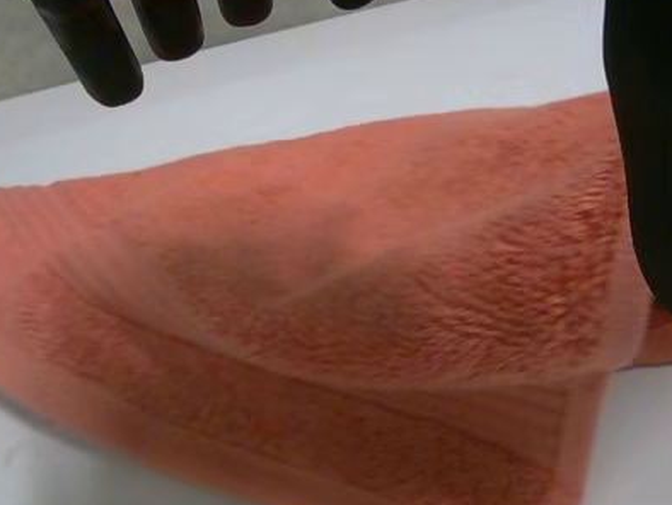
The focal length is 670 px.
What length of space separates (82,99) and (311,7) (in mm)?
289

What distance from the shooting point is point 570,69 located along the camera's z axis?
465mm

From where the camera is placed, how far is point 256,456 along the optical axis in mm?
195

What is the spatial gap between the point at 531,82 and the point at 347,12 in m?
0.375

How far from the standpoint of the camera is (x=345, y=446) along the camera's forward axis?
190 mm

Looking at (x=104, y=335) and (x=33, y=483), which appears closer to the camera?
(x=33, y=483)

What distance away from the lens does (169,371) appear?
0.716ft

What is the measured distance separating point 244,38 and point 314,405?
60.2 centimetres

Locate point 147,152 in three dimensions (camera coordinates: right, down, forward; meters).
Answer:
(-0.122, -0.065, 0.436)

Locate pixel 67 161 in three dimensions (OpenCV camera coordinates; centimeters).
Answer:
(-17.6, -6.0, 44.4)

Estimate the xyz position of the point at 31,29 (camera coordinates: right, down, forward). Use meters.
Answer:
(-0.287, -0.211, 0.633)

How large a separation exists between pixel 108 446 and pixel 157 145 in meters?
0.272

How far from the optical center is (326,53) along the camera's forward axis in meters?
0.607

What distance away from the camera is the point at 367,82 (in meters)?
0.503

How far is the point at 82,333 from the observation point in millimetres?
235

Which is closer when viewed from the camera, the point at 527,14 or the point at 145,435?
the point at 145,435

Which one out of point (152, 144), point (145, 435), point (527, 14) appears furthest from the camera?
point (527, 14)

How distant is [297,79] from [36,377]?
0.367 metres

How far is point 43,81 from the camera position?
65.6 centimetres

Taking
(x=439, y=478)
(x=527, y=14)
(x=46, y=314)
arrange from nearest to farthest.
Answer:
(x=439, y=478), (x=46, y=314), (x=527, y=14)

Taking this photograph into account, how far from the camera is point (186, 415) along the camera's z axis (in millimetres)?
208

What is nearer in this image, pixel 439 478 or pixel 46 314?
pixel 439 478

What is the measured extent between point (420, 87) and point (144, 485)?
351 mm
